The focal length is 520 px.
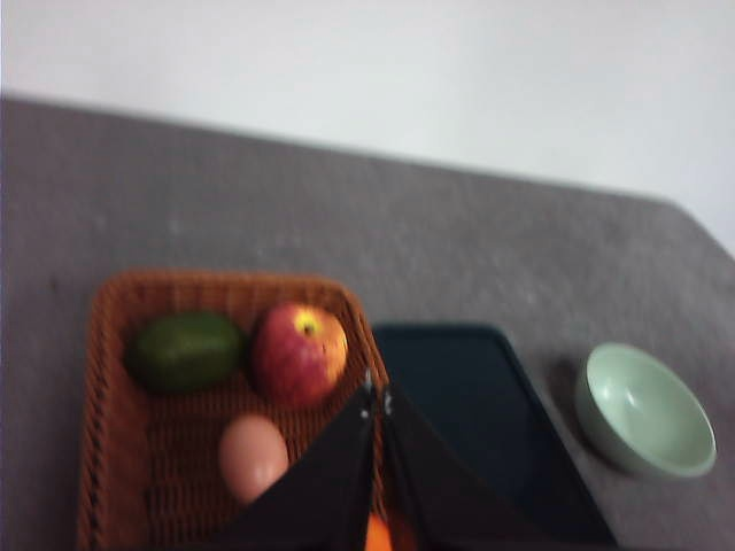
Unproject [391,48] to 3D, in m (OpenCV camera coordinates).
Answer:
(0.011, -0.288, 0.666)

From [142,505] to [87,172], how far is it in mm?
353

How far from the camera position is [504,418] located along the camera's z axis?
490 millimetres

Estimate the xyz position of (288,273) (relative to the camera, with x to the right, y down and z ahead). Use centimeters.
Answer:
(-9.4, -0.1, 52.7)

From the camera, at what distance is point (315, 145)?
2.407ft

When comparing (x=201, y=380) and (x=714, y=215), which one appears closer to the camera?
(x=201, y=380)

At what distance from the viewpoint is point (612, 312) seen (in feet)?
2.292

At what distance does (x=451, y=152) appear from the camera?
823 mm

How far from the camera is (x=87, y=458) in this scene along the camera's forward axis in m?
0.281

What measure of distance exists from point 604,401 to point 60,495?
50.0cm

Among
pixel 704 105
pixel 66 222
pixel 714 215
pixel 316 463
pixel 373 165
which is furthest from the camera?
pixel 714 215

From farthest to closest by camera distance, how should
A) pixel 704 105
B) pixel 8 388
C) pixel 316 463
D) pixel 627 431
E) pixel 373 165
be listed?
pixel 704 105, pixel 373 165, pixel 627 431, pixel 8 388, pixel 316 463

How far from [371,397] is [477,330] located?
45.5 centimetres

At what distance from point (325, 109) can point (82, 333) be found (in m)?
0.431

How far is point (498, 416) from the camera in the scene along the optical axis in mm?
489

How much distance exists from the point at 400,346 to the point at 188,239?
0.757ft

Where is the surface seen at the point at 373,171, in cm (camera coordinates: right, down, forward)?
(-1.2, -14.6, 74.0)

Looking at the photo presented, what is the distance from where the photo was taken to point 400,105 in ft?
2.402

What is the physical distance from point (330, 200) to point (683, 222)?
76.9cm

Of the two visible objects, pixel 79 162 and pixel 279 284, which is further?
pixel 79 162

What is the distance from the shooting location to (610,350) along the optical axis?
57.2cm

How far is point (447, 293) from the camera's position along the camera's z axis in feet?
1.967

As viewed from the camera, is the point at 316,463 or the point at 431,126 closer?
the point at 316,463
